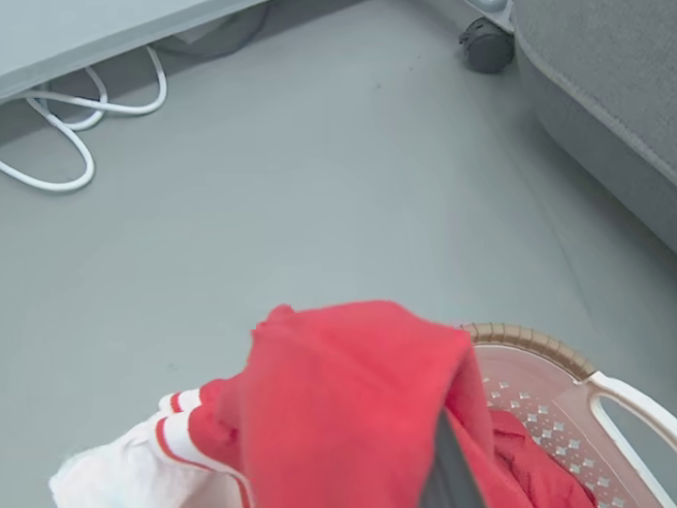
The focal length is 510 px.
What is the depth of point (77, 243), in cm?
45.1
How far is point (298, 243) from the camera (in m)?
0.47
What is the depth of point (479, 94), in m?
0.59
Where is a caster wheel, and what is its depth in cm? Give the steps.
Location: (486, 44)
Opposite edges: (486, 19), (486, 73)
Apparent size = 73 - 19 = 54 px
Actual size ≈ 6.0 cm
Distance = focal length * actual size / apparent size = 510 * 6.0 / 54 = 56.7 cm
